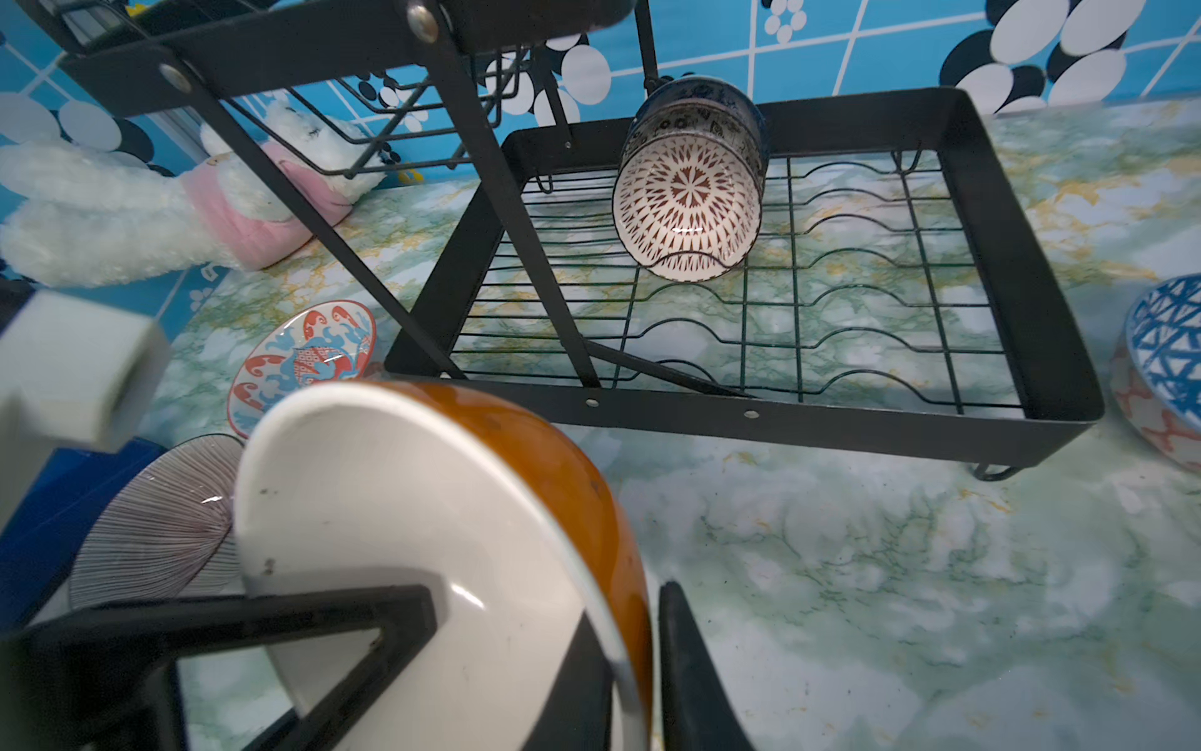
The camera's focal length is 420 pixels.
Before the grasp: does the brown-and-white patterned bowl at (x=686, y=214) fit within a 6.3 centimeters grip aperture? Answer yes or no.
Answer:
no
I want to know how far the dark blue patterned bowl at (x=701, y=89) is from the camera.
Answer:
It's about 31.4 centimeters away.
